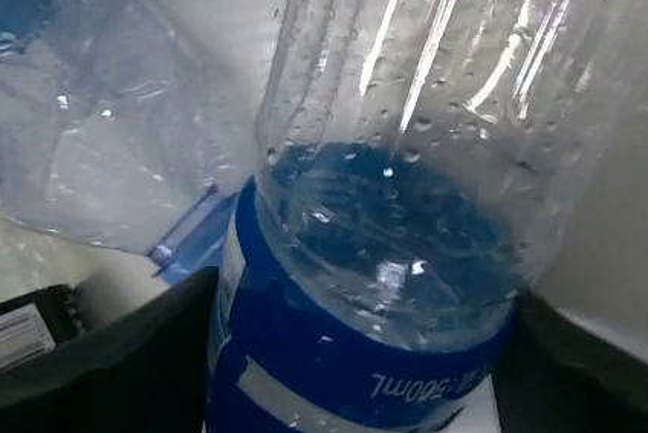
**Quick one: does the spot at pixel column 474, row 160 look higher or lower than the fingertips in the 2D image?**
higher

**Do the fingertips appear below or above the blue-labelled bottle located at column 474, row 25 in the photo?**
below

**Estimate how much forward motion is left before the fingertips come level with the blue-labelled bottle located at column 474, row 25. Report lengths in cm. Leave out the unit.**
2.8

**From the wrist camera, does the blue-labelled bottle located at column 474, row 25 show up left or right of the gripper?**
right

